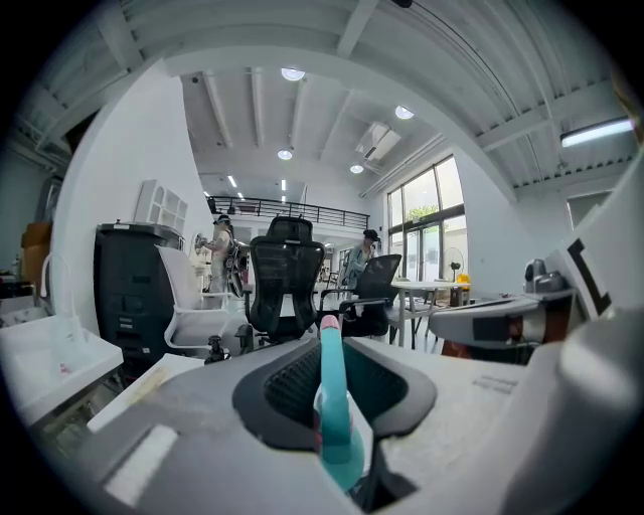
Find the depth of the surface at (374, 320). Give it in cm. 103.8
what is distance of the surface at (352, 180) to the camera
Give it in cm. 614.1
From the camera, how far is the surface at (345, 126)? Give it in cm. 384.4
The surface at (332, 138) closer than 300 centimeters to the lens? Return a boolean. False
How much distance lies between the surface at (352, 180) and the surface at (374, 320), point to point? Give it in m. 6.494
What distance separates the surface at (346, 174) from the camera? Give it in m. 6.028
